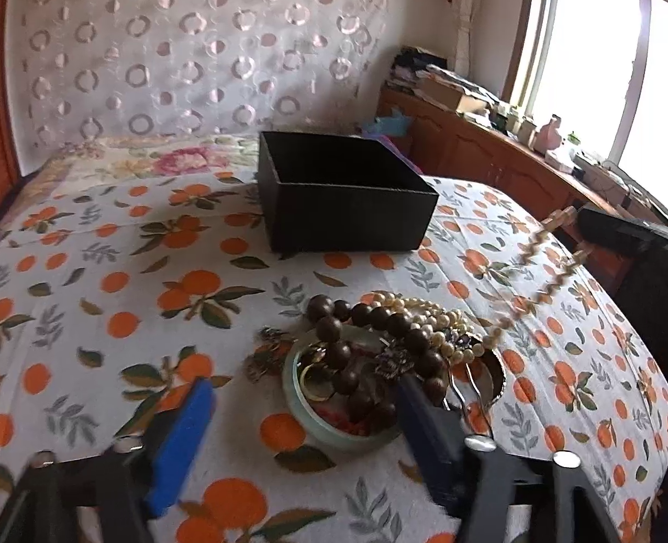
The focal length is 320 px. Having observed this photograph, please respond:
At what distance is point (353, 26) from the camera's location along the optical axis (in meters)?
1.635

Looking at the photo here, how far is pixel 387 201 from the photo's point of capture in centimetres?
23.0

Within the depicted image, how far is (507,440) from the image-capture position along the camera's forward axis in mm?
150

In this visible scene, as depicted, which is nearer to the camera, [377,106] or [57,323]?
[57,323]

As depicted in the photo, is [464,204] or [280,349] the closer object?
[280,349]

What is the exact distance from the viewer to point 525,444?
149 mm

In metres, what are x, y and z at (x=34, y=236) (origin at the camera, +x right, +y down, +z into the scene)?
(-0.273, -0.040, 0.199)

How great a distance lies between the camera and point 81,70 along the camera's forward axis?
1.148 m

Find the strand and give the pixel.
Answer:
(544, 293)

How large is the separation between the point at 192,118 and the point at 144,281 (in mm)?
1934

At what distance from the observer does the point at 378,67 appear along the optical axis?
1.912 metres

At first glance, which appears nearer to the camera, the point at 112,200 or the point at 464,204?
the point at 112,200

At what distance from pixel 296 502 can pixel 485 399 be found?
0.414 ft

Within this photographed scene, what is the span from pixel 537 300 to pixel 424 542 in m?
0.240

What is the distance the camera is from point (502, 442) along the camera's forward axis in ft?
0.489

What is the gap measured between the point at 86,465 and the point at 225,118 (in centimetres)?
210.7

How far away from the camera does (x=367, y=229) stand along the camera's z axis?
24.2 cm

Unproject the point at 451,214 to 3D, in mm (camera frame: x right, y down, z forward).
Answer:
(138, -68, 357)

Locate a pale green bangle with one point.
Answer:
(331,436)

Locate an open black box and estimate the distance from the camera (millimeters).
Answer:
(342, 192), 215 millimeters

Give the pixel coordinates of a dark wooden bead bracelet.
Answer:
[357,350]
